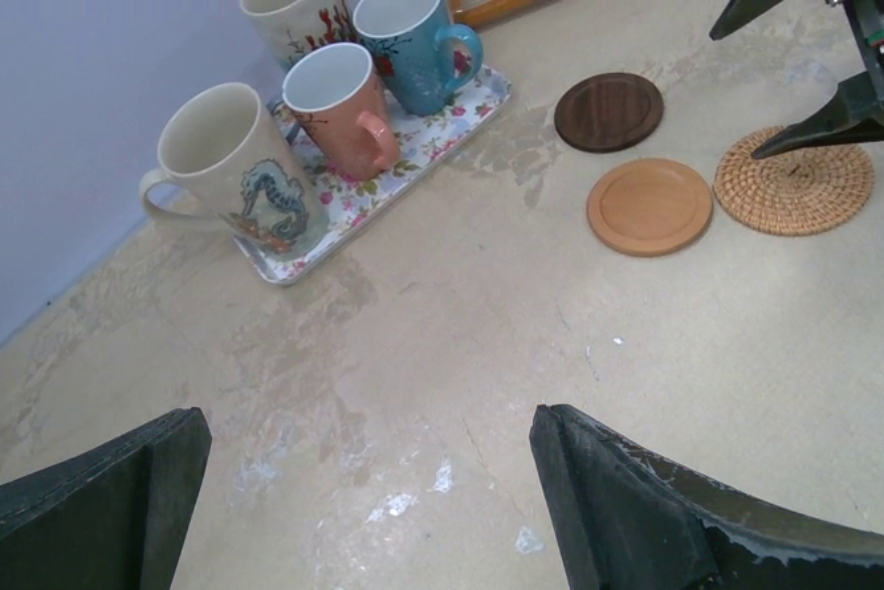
### hey, in this photo is the cream seahorse cup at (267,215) on the left or right side of the smooth tan coaster at (648,199)?
Left

### Looking across the image horizontally, which side of the dark brown coaster at (610,109) are the gripper fingers on?
Left

### Is the woven coaster at (793,192) found to the left or right of the dark brown coaster at (610,109) in this wrist-cam image?
Right

